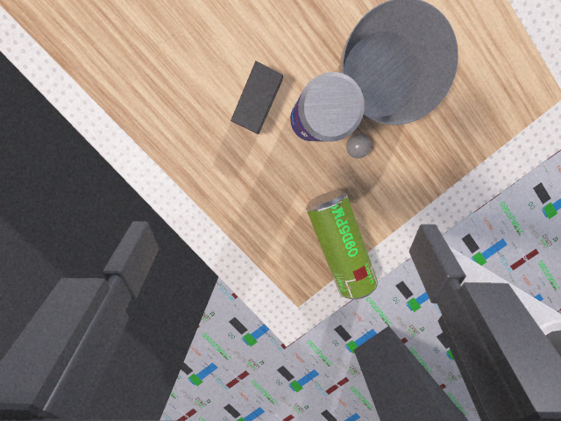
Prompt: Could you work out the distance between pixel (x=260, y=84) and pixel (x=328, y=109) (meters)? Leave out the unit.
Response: 0.121

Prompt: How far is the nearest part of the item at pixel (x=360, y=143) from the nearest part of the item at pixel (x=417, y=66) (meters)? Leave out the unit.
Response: 0.017

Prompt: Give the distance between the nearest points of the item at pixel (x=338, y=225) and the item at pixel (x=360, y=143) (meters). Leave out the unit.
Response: 0.043

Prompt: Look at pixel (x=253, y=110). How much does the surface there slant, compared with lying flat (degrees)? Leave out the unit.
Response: 0

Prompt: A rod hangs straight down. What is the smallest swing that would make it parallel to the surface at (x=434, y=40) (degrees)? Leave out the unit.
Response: 12

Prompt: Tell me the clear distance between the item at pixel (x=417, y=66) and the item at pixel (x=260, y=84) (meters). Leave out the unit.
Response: 0.060

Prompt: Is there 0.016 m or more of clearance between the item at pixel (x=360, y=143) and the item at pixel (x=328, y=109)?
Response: Yep

